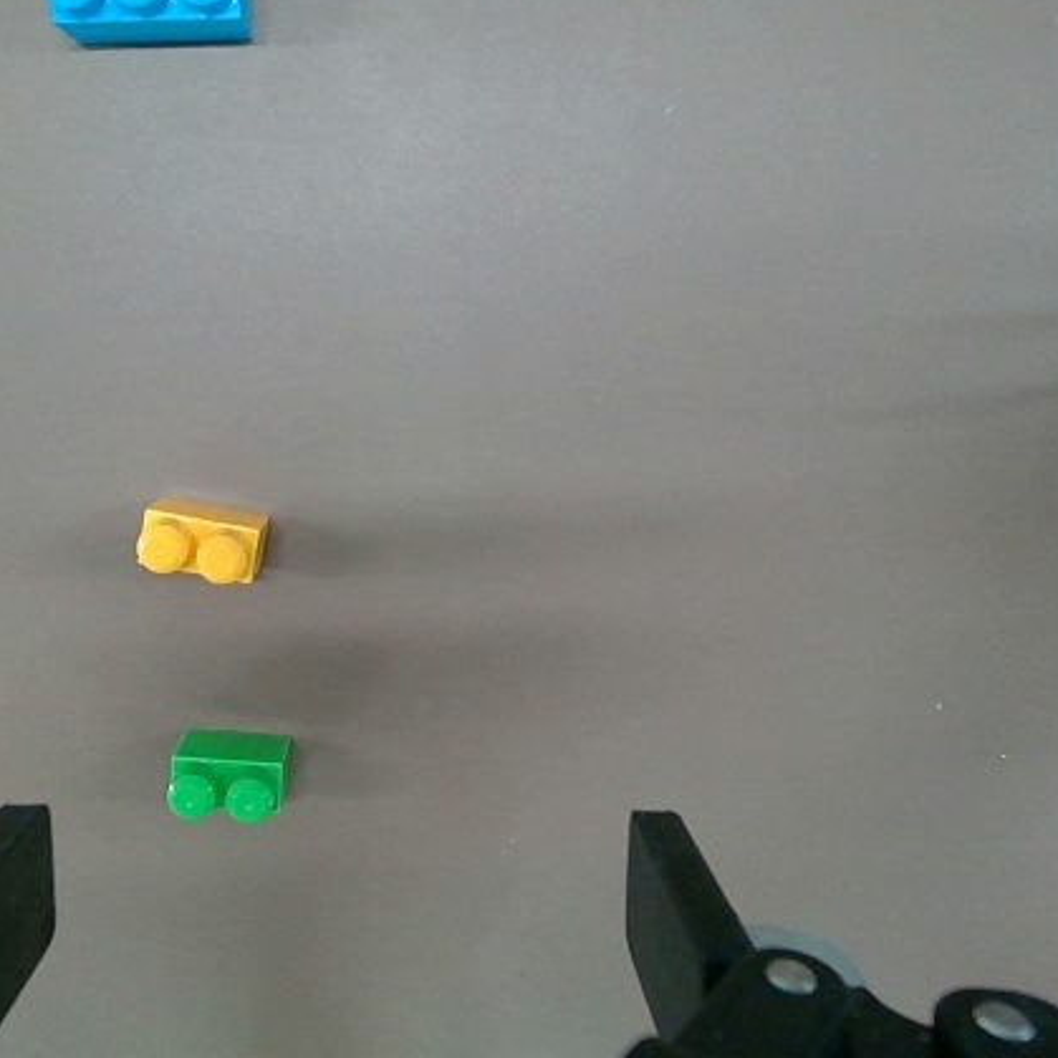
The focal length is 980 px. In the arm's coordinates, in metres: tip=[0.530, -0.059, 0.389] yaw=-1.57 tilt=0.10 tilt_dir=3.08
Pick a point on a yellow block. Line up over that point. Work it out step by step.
Yellow block: at (188, 539)
Where the gripper would land: (393, 442)
Gap right in the picture ≈ -0.108 m
Gap up in the picture ≈ -0.043 m
Picture right, in the arm's axes = (cos(yaw), sin(yaw)) = (cos(-1.57), sin(-1.57)) = (0.001, -1.000)
Picture up, in the arm's axes = (-sin(yaw), cos(yaw)) = (1.000, 0.001)
Move = gap right · picture right + gap up · picture up = -0.108 · (0.001, -1.000) + (-0.043) · (1.000, 0.001) = (-0.043, 0.108) m
New position = tip + move = (0.530, -0.059) + (-0.043, 0.108) = (0.487, 0.049) m
Distance to move = √((-0.043)² + 0.108²) = 0.116 m
Lined up before moving (within 0.02 m)? 0.116 ≥ 0.02, so no
